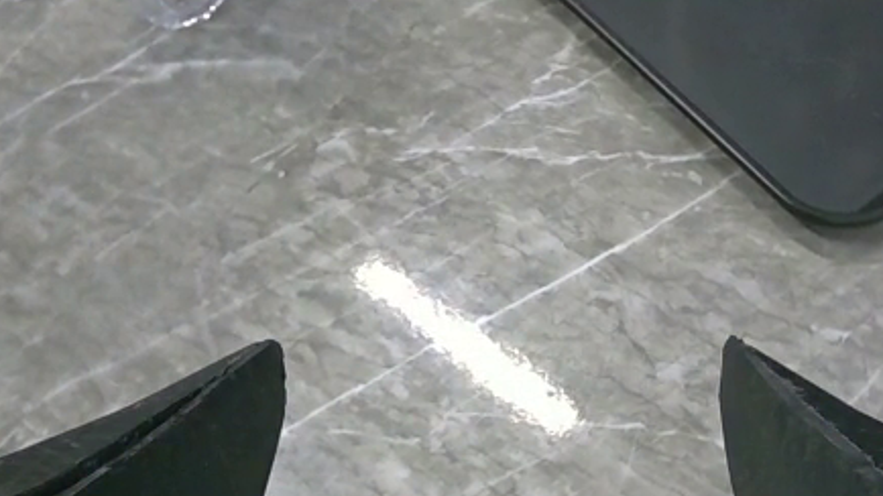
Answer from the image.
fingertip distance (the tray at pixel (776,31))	36.6 cm
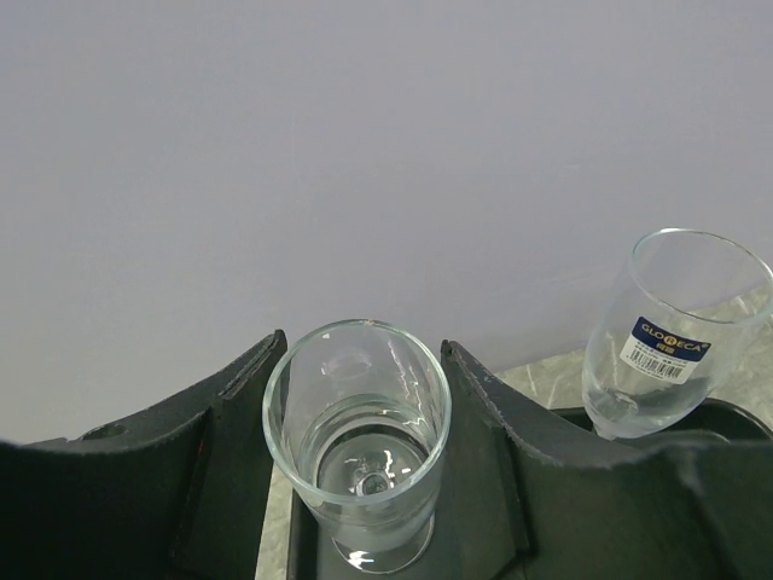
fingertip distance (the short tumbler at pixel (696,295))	14.4 cm
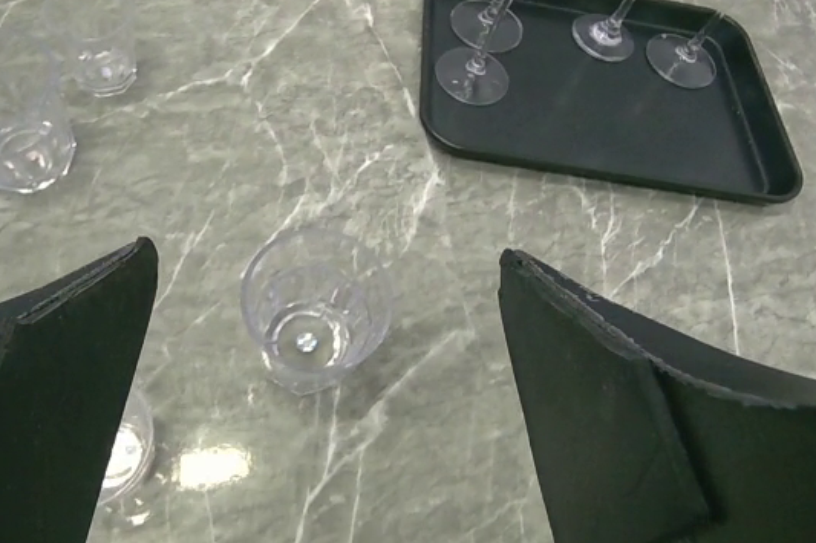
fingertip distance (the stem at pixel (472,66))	44.7 cm
